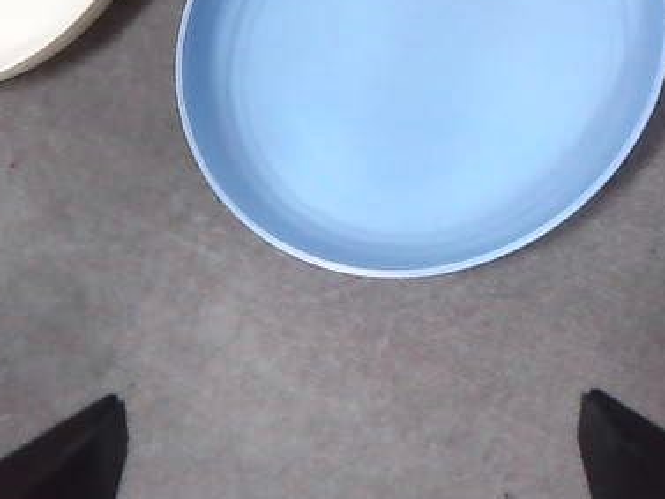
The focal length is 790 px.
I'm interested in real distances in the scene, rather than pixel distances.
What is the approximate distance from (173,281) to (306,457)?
0.318 ft

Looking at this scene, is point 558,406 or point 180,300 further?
point 180,300

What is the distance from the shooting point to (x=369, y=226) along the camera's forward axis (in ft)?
1.06

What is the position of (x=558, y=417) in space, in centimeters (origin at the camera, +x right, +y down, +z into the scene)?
(8.3, 6.2, 29.4)

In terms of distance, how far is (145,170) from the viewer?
368 mm

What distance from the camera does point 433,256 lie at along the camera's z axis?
0.30m

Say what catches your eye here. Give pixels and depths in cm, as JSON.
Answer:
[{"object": "blue plate", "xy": [424, 36], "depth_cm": 33.7}]

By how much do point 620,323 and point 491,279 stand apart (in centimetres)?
5.0

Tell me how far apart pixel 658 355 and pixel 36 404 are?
26.0cm

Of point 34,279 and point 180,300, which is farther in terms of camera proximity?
point 34,279

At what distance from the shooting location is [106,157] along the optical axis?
14.80 inches

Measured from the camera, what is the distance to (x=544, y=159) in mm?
309

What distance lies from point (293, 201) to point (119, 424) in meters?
0.22

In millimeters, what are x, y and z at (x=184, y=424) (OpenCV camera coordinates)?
(-62, 73, 335)

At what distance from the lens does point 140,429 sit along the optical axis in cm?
34.1

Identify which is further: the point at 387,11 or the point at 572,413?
the point at 387,11

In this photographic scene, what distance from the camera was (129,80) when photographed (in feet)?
1.25

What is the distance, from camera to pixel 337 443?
31.5cm
